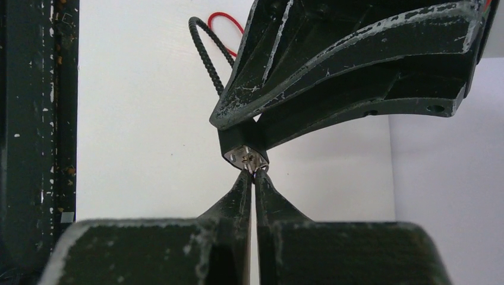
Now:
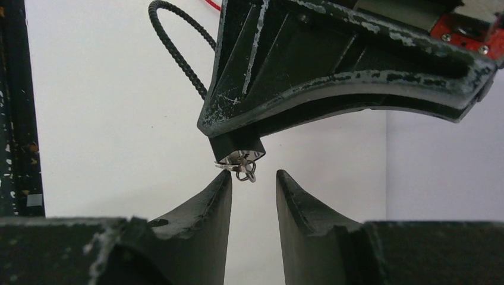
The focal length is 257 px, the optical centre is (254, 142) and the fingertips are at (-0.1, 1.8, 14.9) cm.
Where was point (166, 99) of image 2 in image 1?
[185, 130]
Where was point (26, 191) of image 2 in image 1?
[61, 209]
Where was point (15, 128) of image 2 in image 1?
[58, 153]
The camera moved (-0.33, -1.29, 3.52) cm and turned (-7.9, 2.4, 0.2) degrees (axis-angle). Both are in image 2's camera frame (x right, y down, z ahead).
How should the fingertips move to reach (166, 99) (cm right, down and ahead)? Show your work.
In image 1: (185, 130)
Lens distortion: small
Corrected for the turn = (185, 130) rotated by (7.9, -2.4, -0.2) degrees = (172, 94)
Disparity in x = 172 - 166 = 6 px, too small to triangulate
Depth ≈ 34.2 cm
Right of the camera = (x - centre x) * depth / focal length = (166 - 254) * 34.2 / 257 = -11.7 cm
Down from the camera = (y - centre y) * depth / focal length = (99 - 142) * 34.2 / 257 = -5.7 cm
Offset = (right, down, depth) - fingertips = (-11.7, -5.7, 34.2) - (-0.1, 1.8, 14.9) = (-11.6, -7.5, 19.3) cm
Would closing now pinch that exact spot? no
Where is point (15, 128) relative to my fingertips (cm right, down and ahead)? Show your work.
In image 1: (58, 153)
Lens distortion: small
Corrected for the turn = (58, 153) rotated by (7.9, -2.4, -0.2) degrees = (40, 118)
Disparity in x = 40 - 15 = 25 px
Pixels from centre = 40 - 254 = -214 px
Depth = (focal length * move right - pixels from centre * move ahead) / disparity = (257 * (-0.33) - (-214) * 3.52) / 25 = (-84.81 - (-753.28)) / 25 = 668.47 / 25 = 26.7 cm
Right of the camera ≈ -25.2 cm
Down from the camera ≈ -1.5 cm
Offset = (right, down, depth) - fingertips = (-25.2, -1.5, 26.7) - (-0.1, 1.8, 14.9) = (-25.1, -3.3, 11.8) cm
Would closing now pinch that exact spot? no
